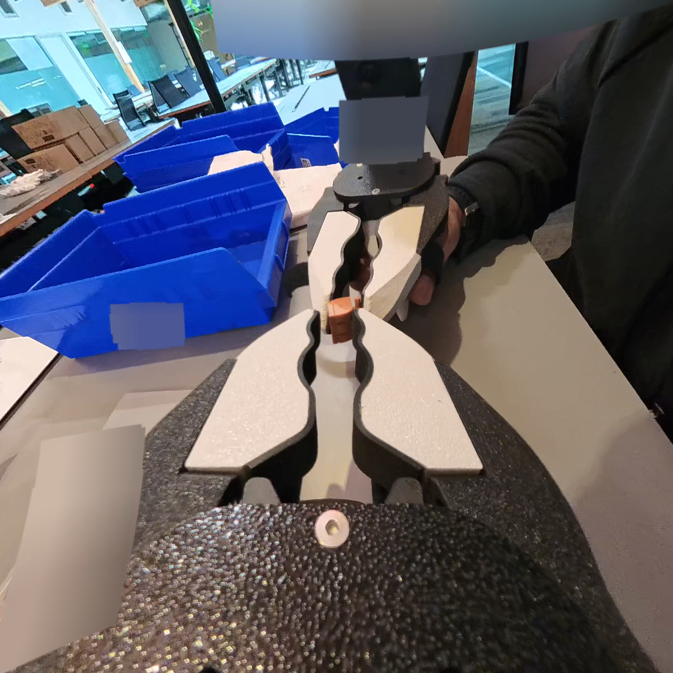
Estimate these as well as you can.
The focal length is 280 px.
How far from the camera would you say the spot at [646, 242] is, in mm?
~176 mm
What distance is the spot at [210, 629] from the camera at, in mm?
~39 mm
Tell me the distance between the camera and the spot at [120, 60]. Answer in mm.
~4784 mm
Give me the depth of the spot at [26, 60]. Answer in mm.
~4253 mm
